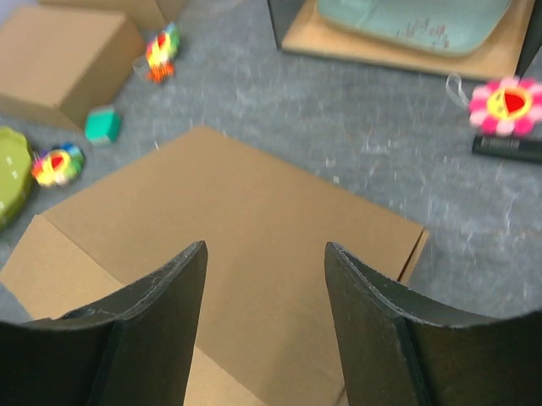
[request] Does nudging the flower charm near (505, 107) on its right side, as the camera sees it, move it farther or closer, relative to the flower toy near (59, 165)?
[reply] Closer.
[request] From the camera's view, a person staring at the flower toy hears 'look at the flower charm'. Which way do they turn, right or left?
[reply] Right.
